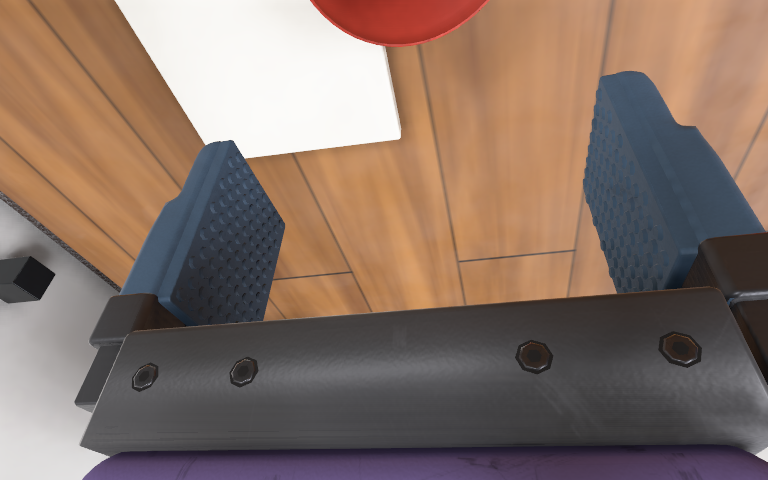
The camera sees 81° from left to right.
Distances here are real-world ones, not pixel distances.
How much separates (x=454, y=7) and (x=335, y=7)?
50 mm

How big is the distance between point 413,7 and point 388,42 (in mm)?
29

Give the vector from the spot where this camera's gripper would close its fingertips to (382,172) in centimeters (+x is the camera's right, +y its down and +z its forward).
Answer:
(-1.0, -2.7, 19.7)

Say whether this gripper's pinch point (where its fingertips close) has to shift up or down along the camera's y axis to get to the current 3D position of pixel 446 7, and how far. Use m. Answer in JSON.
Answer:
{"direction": "up", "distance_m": 0.077}

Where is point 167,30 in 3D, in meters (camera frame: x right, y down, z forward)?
(-0.115, -0.111, 0.238)

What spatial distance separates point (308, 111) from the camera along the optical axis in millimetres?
274

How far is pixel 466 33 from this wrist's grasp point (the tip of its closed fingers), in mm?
150

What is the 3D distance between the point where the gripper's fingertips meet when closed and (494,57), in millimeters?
158

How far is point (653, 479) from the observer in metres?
0.049

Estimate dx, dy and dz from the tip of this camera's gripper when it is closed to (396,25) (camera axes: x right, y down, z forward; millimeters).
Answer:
(-3, -69, 62)

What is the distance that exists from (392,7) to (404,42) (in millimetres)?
27

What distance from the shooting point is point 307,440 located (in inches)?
2.39

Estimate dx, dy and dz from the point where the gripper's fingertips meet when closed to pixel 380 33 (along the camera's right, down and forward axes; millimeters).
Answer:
(-10, -64, 57)

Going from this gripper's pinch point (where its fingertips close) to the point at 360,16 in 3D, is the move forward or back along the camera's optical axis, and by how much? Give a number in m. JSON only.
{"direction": "forward", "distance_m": 0.060}

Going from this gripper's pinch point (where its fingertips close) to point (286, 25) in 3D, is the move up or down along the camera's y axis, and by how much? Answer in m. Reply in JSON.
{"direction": "up", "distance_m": 0.089}

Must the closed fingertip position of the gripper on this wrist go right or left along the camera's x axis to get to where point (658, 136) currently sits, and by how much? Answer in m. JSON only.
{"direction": "right", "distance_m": 0.045}

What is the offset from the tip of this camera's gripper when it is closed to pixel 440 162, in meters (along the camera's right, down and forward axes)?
(0.031, -0.033, 0.187)

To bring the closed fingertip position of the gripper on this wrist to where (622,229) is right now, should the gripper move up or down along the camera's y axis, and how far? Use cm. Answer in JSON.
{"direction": "down", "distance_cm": 2.0}

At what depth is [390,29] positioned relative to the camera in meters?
0.189

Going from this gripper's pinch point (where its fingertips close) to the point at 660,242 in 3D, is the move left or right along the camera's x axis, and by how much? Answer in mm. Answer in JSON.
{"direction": "right", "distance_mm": 41}
